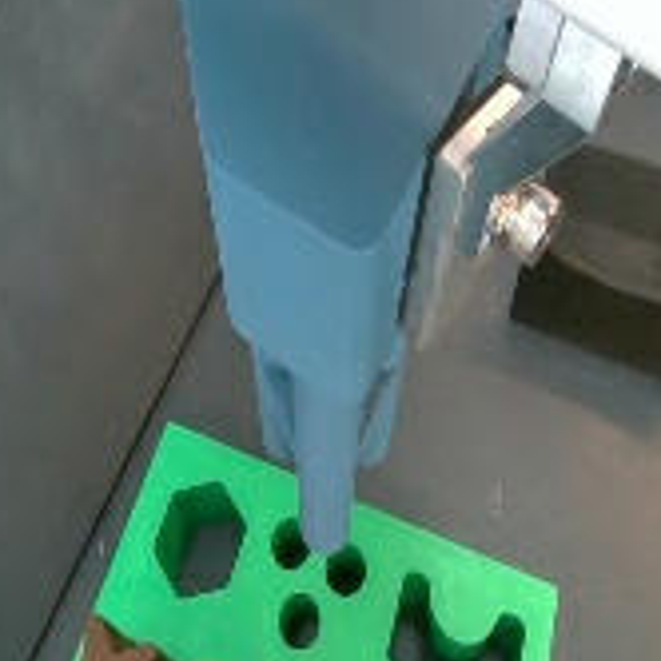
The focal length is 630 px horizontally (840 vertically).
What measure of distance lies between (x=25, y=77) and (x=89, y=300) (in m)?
0.118

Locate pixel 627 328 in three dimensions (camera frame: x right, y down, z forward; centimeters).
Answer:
(18.6, -0.1, 40.5)

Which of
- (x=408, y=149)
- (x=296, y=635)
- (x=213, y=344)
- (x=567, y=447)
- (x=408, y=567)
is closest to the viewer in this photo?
(x=408, y=149)

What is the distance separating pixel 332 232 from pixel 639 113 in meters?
0.490

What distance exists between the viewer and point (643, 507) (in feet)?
1.278

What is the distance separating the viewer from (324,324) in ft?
0.412

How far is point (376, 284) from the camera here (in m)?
0.117

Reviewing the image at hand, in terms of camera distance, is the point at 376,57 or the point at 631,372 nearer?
the point at 376,57

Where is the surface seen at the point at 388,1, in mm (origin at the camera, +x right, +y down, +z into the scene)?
(13, -55, 140)

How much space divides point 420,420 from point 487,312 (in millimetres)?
81

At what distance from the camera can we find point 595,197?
46.4 cm

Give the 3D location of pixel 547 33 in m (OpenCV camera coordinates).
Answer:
(0.033, -0.034, 0.097)

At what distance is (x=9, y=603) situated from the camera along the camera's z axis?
14.42 inches

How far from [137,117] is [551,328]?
0.313 metres

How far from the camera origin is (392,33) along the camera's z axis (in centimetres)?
13.5

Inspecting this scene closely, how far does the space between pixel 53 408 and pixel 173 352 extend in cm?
9.0

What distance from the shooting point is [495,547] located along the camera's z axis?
38.6 centimetres

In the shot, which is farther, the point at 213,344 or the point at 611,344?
the point at 213,344

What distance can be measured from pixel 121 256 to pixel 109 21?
0.421 ft

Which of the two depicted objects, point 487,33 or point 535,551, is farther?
point 535,551

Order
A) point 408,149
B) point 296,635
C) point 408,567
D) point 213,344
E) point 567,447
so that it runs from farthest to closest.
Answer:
1. point 213,344
2. point 567,447
3. point 296,635
4. point 408,567
5. point 408,149

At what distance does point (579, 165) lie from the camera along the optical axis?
463mm

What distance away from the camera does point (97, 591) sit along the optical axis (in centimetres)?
39.1
